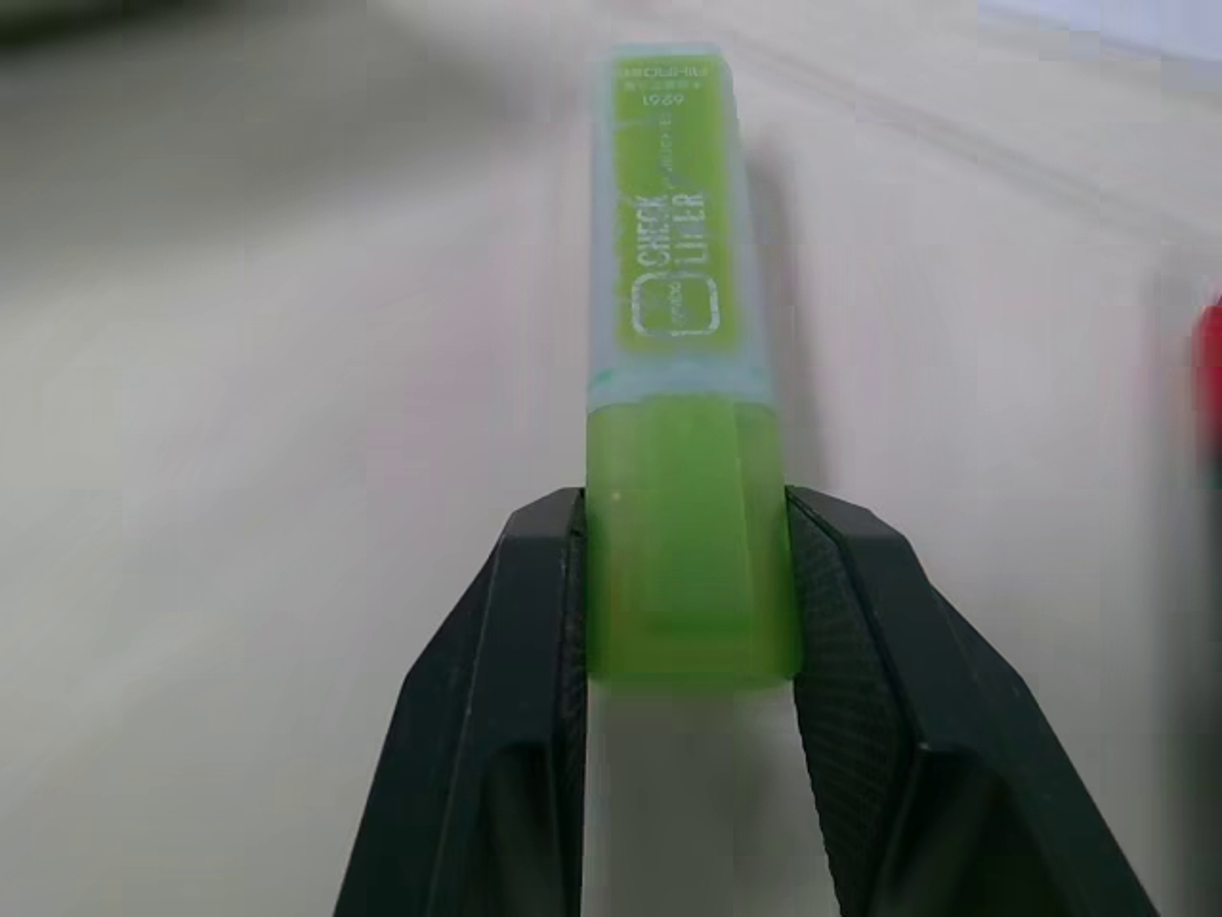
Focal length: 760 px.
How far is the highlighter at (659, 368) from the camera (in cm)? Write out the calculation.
Actual size ≈ 2.4 cm
Endpoints: (588, 370), (769, 366)
Size in pixels = √((769 - 588)² + (370 - 366)²) = 181 px
Depth = focal length · actual size / size in pixels = 760 · 2.4 / 181 = 10.1 cm
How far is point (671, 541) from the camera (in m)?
0.08
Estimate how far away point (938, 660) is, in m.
0.06
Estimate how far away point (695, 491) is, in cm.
8.7
